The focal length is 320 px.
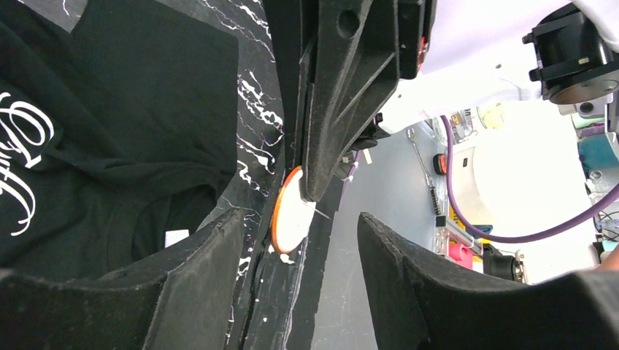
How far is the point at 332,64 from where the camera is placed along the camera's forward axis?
0.402 feet

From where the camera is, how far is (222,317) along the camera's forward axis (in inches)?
4.46

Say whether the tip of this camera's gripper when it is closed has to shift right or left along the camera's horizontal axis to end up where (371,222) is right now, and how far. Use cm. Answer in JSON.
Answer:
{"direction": "right", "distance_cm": 2.8}

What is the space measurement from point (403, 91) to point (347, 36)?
355 millimetres

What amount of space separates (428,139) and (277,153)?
22.72 inches

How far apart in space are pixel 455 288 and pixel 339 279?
20.67 inches

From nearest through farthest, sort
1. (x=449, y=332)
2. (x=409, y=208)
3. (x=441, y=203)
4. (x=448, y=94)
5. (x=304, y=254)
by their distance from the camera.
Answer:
(x=449, y=332) < (x=448, y=94) < (x=304, y=254) < (x=409, y=208) < (x=441, y=203)

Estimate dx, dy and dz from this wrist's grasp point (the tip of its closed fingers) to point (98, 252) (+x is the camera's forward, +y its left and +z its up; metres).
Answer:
(0.166, 0.205, -0.058)

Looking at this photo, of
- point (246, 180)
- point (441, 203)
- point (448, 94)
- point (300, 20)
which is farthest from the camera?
point (441, 203)

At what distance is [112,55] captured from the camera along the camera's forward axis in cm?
36.0

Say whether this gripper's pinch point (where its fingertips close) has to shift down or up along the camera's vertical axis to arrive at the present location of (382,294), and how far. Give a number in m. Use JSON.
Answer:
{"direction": "down", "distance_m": 0.019}

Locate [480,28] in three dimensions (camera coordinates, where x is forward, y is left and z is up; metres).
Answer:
(0.630, -0.357, 0.302)

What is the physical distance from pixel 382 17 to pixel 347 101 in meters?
0.037

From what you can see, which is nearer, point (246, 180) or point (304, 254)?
point (246, 180)

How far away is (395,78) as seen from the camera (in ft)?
0.532

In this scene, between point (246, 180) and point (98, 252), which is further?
point (246, 180)

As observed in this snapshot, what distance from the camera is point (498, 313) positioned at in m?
0.046

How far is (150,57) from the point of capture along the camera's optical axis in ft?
1.285

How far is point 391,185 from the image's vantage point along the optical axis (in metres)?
0.734

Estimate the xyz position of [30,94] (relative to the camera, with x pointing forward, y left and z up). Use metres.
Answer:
(0.285, 0.250, 0.076)

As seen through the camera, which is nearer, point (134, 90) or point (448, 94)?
point (134, 90)

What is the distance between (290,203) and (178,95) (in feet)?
1.082

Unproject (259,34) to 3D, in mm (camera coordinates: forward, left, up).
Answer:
(534, 75, 244)

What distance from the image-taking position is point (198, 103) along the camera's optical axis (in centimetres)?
42.7

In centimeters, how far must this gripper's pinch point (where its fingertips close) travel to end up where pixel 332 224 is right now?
42.9

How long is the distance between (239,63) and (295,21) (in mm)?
403

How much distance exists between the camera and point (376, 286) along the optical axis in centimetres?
10.8
